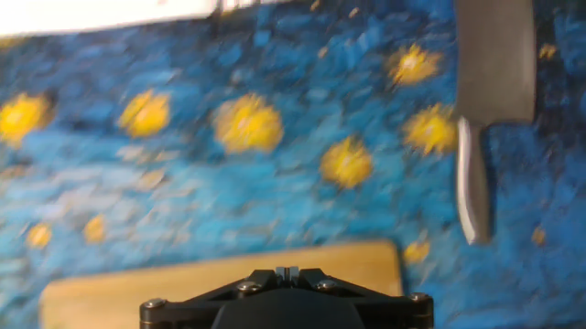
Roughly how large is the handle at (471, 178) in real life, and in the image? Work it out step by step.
Real size ≈ 12.0 cm
Endpoints: (468, 120), (475, 243)
Apparent size = √((475 - 468)² + (243 - 120)²) = 123 px
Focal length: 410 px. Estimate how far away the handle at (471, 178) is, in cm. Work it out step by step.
Distance from the camera = focal length × real size / apparent size = 410 × 12.0 / 123 = 40.0 cm
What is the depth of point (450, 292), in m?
0.408
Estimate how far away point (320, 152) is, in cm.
41.8
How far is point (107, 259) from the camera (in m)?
0.408
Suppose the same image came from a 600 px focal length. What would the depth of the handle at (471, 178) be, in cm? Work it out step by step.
Distance from the camera = focal length × real size / apparent size = 600 × 12.0 / 123 = 58.5 cm
